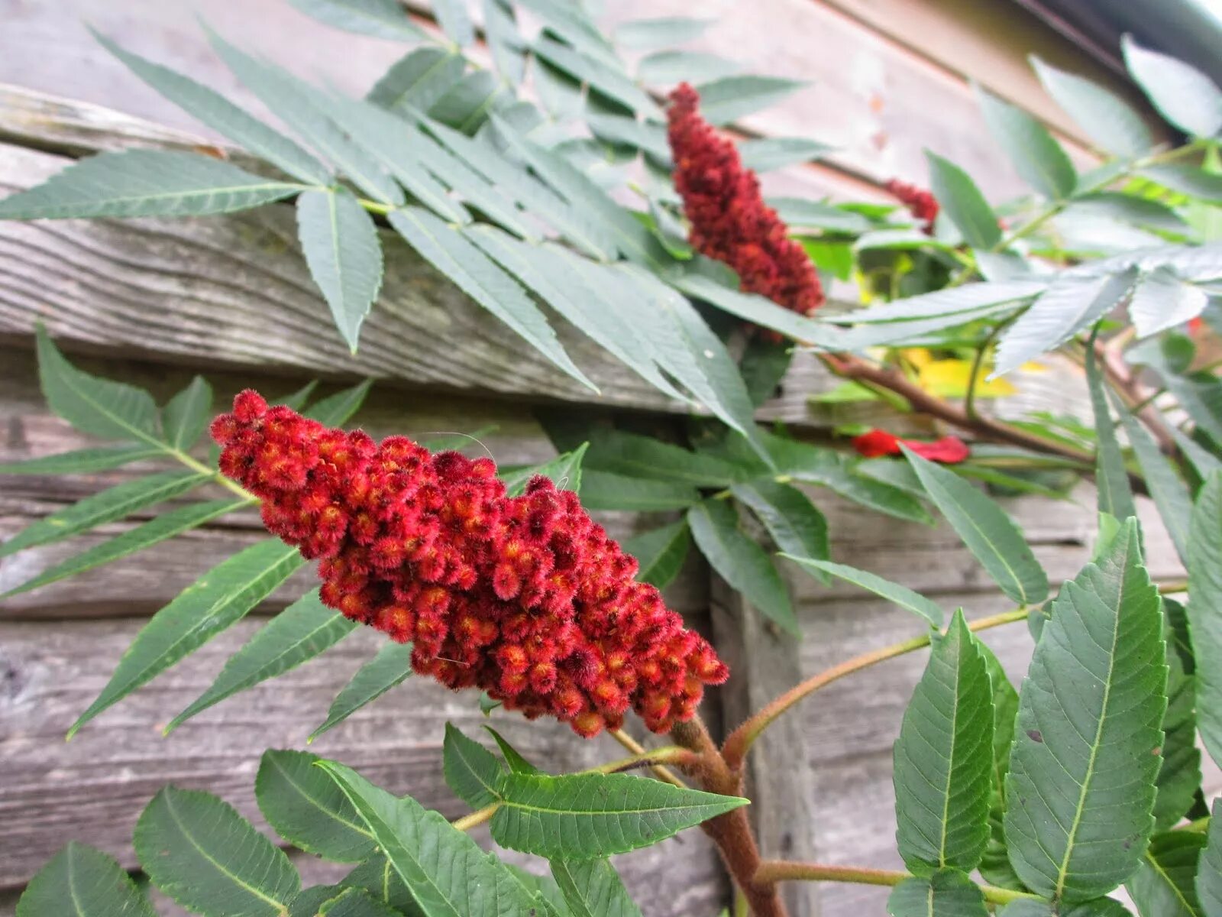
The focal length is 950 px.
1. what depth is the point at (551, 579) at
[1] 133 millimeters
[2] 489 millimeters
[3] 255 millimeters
3
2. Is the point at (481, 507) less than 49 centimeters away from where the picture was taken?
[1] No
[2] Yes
2
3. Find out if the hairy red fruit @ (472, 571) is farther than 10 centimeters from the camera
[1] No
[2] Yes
2
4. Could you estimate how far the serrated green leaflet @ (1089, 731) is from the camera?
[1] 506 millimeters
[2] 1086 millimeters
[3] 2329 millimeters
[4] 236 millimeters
4
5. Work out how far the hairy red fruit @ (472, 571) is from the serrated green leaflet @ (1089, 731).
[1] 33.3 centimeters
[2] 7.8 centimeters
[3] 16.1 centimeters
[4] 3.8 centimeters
3
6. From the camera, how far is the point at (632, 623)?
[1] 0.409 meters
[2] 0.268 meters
2
